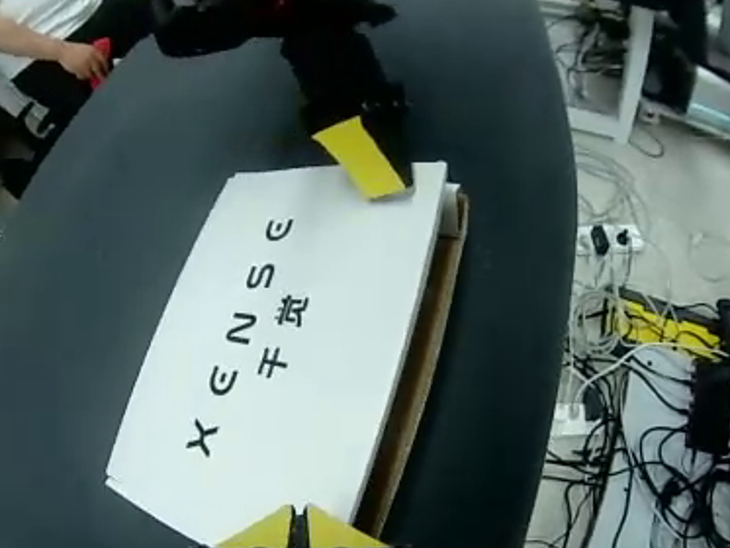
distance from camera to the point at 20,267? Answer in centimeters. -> Seen from the camera, the point at 20,267 lies at a depth of 38.8 centimeters.
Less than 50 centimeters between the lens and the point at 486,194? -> Yes.
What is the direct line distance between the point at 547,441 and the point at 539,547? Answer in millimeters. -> Between the point at 547,441 and the point at 539,547, the distance is 758 millimeters.
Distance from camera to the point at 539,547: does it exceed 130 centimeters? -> No.
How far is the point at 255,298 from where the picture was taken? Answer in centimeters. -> From the lens, the point at 255,298 is about 19.6 centimeters away.
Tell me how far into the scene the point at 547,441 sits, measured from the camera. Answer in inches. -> The point at 547,441 appears at a camera distance of 7.0 inches.
